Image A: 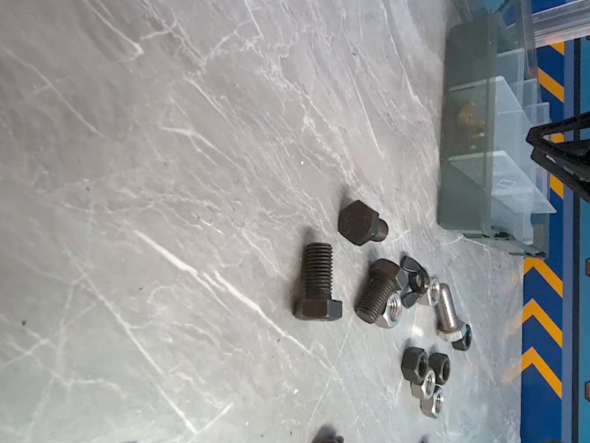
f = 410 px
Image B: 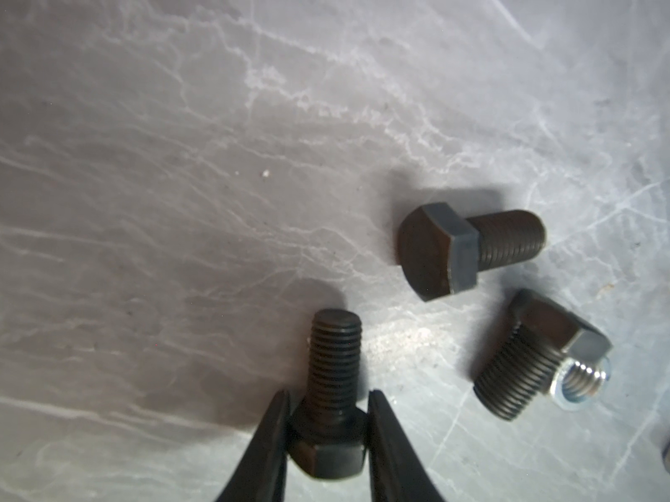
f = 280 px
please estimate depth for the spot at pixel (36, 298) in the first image 5.6 in
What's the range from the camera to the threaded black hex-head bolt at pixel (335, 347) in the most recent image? 3.3 in
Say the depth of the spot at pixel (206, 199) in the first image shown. 7.5 in
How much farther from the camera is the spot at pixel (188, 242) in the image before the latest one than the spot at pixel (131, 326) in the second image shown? 4.0 in
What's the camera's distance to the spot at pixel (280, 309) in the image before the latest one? 8.7 in
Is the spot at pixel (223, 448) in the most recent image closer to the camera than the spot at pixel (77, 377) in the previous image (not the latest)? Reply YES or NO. YES
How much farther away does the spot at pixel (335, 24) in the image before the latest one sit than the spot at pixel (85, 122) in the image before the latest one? 4.3 in
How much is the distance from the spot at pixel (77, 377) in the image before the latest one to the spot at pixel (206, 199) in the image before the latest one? 3.1 in
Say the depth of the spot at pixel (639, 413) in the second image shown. 5.0 in
